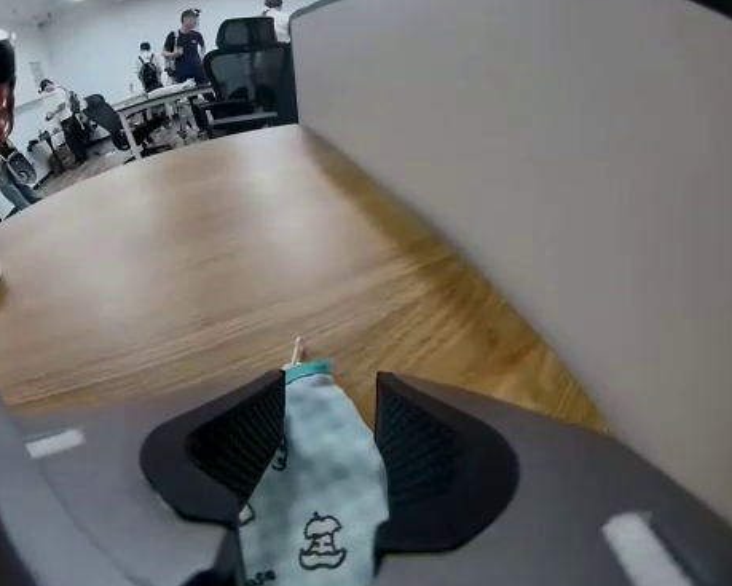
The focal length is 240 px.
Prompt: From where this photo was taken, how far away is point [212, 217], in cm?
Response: Depth: 23.9cm.

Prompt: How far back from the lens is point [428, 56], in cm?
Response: About 16.0cm.

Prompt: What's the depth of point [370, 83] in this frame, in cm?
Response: 24.0cm.

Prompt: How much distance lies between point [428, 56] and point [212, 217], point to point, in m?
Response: About 0.286m, straight-line.

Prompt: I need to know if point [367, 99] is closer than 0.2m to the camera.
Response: no

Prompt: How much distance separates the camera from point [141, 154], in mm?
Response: I'd say 1699mm.

